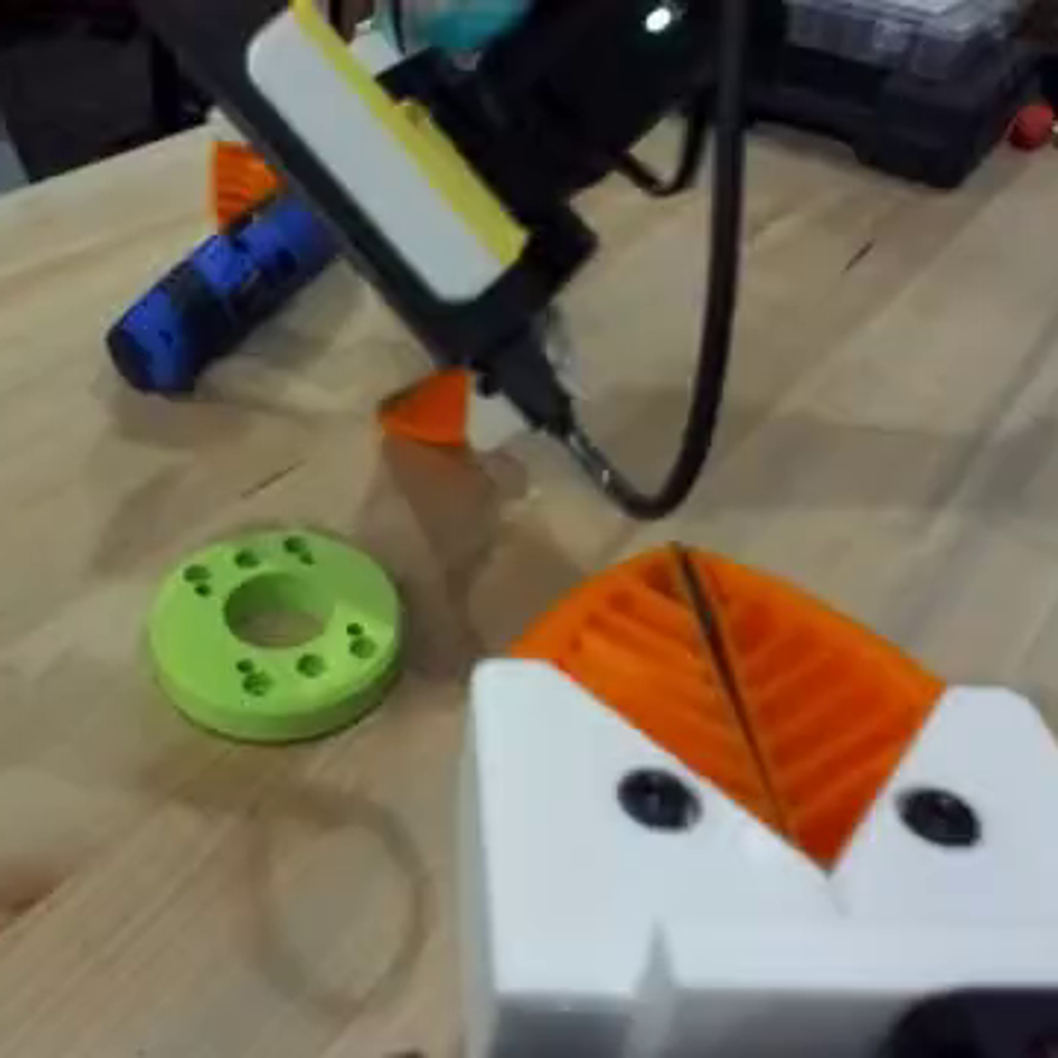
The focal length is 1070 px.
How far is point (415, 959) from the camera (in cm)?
30.6
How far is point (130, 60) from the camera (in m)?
3.085
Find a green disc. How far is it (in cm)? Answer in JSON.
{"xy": [274, 621], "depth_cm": 39.6}
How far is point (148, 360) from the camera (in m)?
0.489
